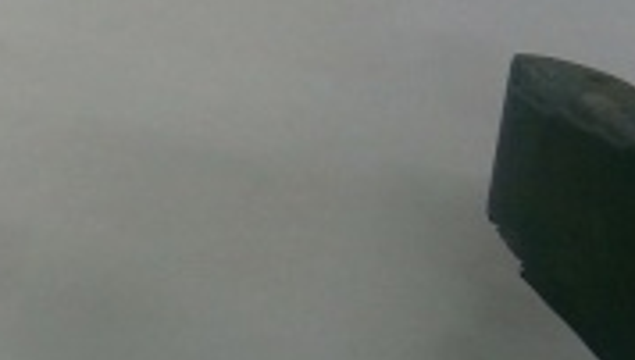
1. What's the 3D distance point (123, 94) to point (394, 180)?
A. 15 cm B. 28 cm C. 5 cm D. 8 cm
C.
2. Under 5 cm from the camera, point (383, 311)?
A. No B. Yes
A.
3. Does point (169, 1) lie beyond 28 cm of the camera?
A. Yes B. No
B.
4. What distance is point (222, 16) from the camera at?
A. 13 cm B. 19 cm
A.
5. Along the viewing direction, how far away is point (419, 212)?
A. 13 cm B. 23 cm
A.
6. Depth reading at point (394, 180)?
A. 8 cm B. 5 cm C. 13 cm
C.
